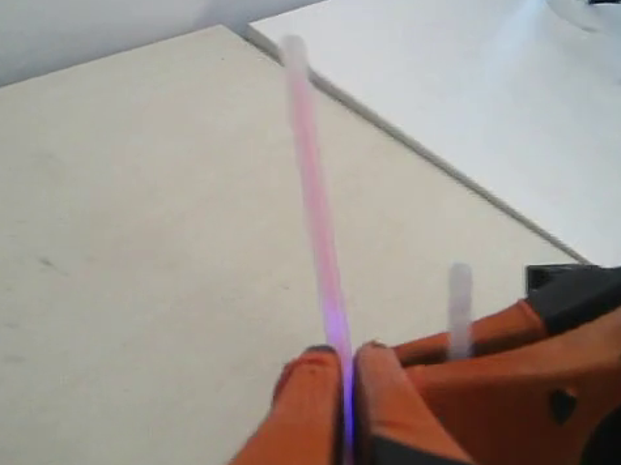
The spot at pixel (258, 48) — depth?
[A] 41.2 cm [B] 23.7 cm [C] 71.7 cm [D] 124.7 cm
[C]
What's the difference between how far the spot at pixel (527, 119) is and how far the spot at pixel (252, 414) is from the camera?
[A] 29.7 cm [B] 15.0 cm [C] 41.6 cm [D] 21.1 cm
[C]
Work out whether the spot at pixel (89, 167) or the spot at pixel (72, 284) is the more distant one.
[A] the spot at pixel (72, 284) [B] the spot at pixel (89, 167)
[B]
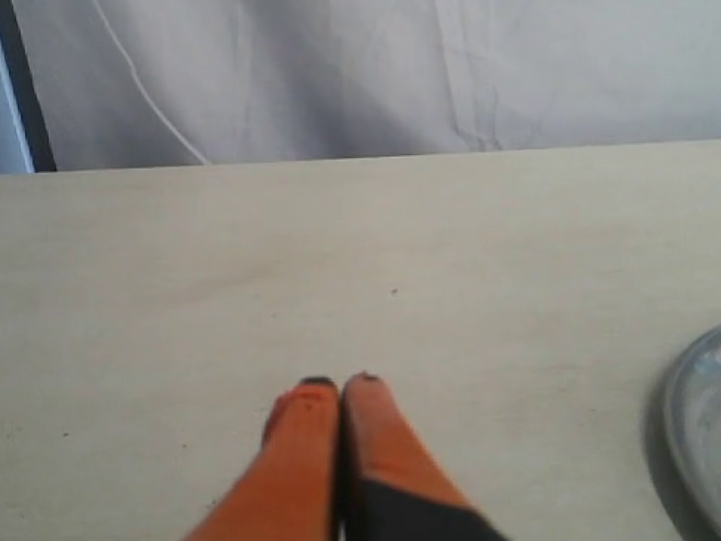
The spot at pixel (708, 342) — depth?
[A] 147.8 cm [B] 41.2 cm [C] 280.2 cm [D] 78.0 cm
[B]
